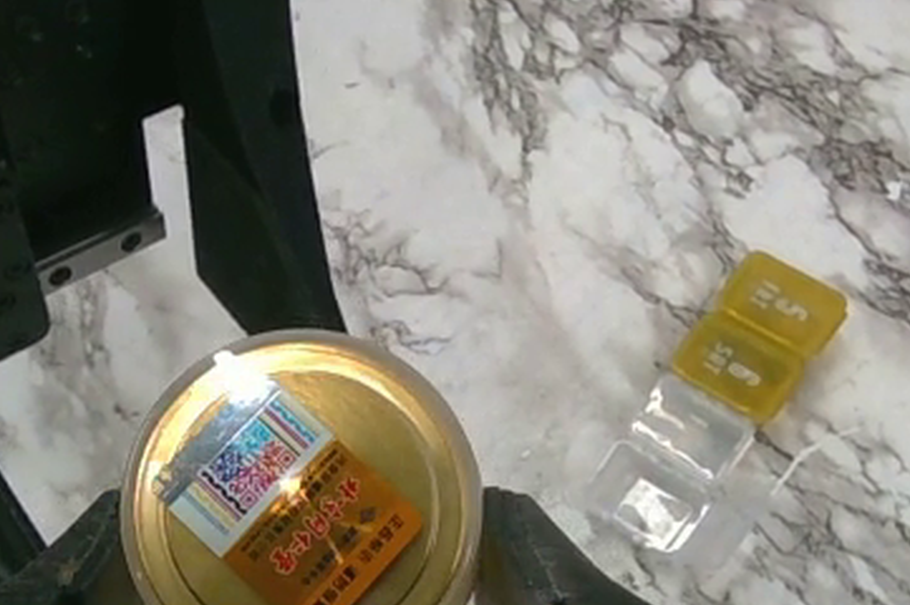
Guess the length of the small yellow box @ x=782, y=303. Report lengths in cm.
Around 4.0 centimetres
Depth estimate for the gold lid @ x=379, y=407, please. Report lengths in cm.
Around 11.7 centimetres
Can you tell whether the small yellow box @ x=782, y=303 is broader than 5 centimetres?
No
What distance is there between the small yellow box @ x=782, y=303 and the gold lid @ x=379, y=407 (cm)?
Around 28.8 centimetres
